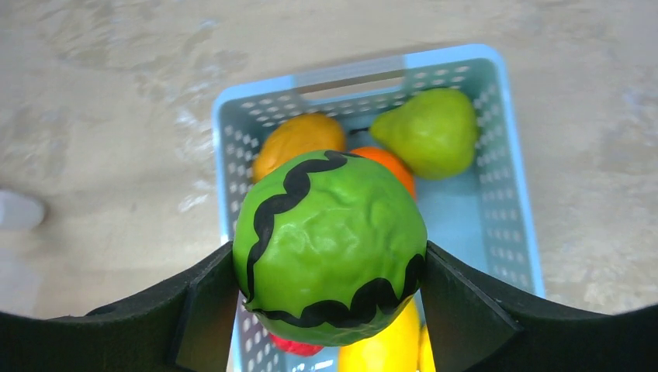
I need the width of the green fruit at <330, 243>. around 71 millimetres
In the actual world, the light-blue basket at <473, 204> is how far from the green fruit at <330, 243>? around 224 millimetres
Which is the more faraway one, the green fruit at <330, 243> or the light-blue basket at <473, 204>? the light-blue basket
